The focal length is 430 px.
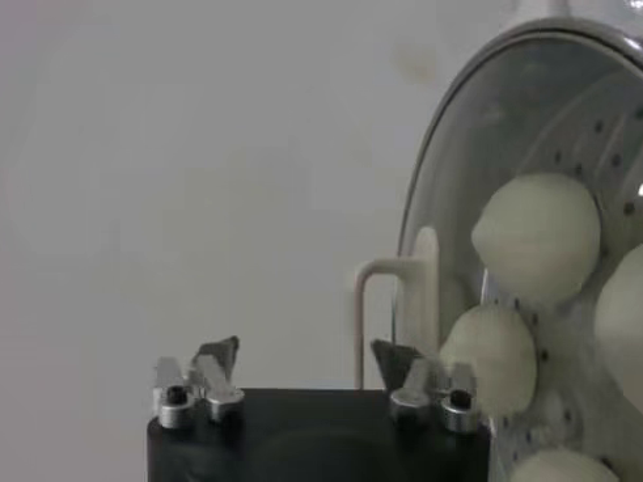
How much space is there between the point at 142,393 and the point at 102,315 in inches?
4.23

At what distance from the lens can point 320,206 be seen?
53.8cm

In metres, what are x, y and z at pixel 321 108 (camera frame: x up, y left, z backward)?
(0.166, 0.001, -0.543)

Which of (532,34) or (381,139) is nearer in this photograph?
(532,34)

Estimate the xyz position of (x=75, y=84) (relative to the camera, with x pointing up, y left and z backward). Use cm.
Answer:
(20.1, 31.7, -53.0)

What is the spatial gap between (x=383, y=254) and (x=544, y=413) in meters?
0.284

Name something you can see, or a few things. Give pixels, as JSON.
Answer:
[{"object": "handle", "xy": [393, 295]}]

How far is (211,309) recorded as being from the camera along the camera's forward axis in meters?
0.522

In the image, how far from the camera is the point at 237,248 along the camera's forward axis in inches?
20.98

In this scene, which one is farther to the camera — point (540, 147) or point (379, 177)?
point (379, 177)

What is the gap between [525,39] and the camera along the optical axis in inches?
7.90

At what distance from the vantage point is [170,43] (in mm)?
537

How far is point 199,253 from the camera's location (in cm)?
52.9

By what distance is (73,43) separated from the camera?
533 mm

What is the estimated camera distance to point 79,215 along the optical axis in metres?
0.521

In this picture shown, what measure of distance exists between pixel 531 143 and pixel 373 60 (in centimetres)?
33.3

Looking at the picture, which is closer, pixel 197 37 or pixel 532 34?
pixel 532 34

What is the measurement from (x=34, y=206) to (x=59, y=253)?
0.070m
